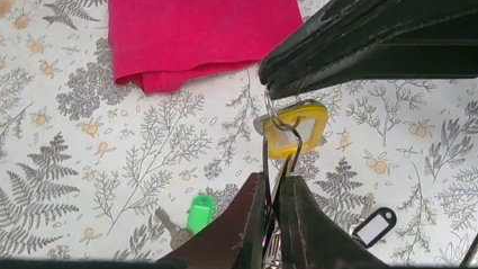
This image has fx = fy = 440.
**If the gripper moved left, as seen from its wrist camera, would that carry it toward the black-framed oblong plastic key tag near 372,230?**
no

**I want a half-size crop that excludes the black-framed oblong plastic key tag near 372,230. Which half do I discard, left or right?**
right

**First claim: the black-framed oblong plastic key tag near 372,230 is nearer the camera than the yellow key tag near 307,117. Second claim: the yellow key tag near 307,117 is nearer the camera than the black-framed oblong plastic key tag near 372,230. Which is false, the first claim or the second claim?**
the first claim

